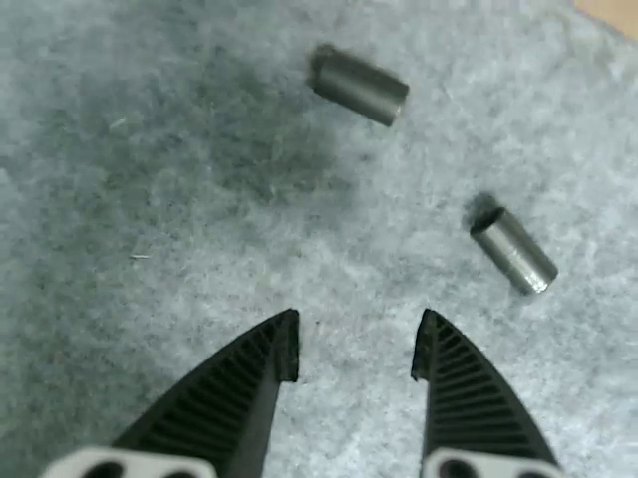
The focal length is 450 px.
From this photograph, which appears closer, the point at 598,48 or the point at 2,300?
the point at 2,300

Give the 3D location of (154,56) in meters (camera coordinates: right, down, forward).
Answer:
(-0.069, -0.072, 0.176)

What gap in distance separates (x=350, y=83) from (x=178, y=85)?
0.07m

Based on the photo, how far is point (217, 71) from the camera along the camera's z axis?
0.18 metres

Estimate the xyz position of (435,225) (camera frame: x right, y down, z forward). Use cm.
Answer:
(4.4, -0.6, 18.7)

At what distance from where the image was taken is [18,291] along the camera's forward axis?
0.17 m

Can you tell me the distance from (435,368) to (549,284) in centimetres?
9.8

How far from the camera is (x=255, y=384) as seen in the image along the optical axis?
9.7cm

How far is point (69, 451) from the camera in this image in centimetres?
17.2

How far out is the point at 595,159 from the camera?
0.19 metres

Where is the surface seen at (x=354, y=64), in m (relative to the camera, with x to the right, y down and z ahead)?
(0.009, -0.067, 0.173)

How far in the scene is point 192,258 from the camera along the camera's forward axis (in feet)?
0.58

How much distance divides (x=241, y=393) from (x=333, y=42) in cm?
14.5

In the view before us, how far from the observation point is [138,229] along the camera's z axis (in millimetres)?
175

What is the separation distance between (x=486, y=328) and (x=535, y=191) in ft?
0.20

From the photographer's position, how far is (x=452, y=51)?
18.8 centimetres

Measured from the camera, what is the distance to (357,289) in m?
0.18

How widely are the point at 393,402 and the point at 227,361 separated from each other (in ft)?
0.35

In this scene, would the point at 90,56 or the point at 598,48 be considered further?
the point at 598,48

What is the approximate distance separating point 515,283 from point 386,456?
0.09 m
